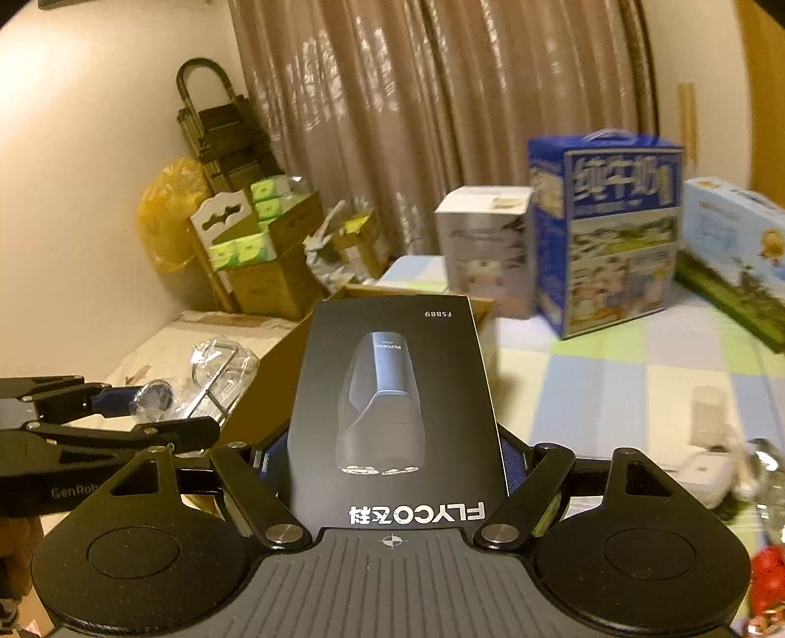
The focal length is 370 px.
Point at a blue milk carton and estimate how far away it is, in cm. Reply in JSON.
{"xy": [606, 198], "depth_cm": 38.0}
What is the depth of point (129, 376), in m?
1.22
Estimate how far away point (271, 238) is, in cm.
111.8
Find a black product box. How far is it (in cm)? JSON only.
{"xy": [393, 435], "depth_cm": 11.1}
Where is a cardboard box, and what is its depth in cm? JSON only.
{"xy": [481, 222], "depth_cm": 49.3}
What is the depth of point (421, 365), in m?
0.13
